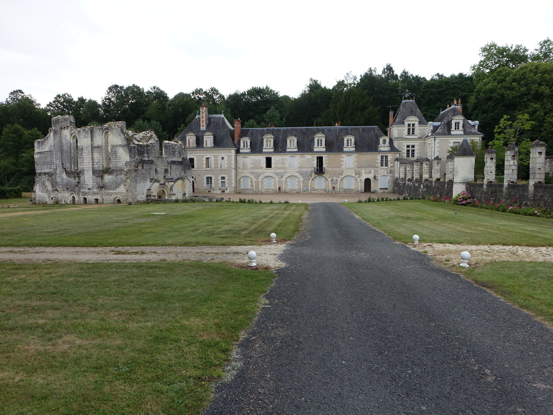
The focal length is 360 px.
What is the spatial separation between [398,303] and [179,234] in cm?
990

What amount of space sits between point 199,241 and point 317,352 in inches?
335

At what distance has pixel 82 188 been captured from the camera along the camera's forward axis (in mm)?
34938

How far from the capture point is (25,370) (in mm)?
4168

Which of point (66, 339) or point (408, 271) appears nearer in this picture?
point (66, 339)

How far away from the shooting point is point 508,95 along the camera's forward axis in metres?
40.6

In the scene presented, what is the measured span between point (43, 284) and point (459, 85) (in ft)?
198

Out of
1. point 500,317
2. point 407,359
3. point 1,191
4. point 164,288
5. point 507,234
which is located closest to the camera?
point 407,359

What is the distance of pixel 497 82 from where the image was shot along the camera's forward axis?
41750 millimetres

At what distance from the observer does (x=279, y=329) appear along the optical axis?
5.43 meters

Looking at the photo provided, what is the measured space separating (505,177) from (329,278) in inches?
634

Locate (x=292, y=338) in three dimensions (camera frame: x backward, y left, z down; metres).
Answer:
(-5.11, -0.23, 1.87)

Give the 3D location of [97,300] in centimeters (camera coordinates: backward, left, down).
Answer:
(-647, 324, 167)

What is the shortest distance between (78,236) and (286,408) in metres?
12.6

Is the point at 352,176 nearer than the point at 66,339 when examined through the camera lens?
No

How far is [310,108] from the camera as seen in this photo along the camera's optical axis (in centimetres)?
6297

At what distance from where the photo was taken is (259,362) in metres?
4.48

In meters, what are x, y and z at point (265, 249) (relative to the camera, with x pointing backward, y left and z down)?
(-11.35, 0.36, 1.33)

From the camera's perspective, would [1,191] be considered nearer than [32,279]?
No

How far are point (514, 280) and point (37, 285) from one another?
9.88 metres

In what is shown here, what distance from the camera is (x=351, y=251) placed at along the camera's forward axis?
1079cm

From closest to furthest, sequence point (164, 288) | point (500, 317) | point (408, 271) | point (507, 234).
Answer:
point (500, 317)
point (164, 288)
point (408, 271)
point (507, 234)

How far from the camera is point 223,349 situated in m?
4.78
